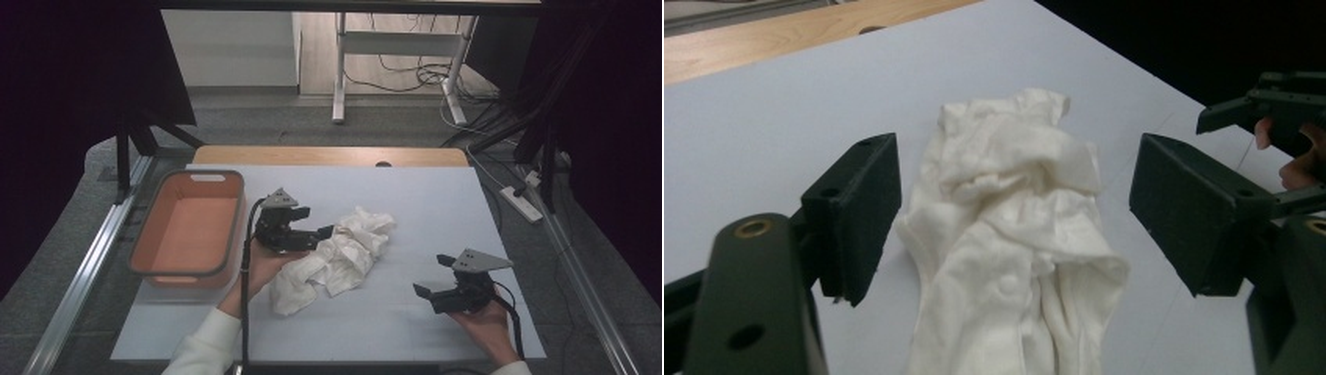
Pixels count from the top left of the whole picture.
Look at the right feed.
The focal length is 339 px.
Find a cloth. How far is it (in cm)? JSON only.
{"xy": [1008, 258], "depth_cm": 16.8}
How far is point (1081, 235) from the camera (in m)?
0.186
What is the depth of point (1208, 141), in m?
0.388
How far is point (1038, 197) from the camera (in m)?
0.181
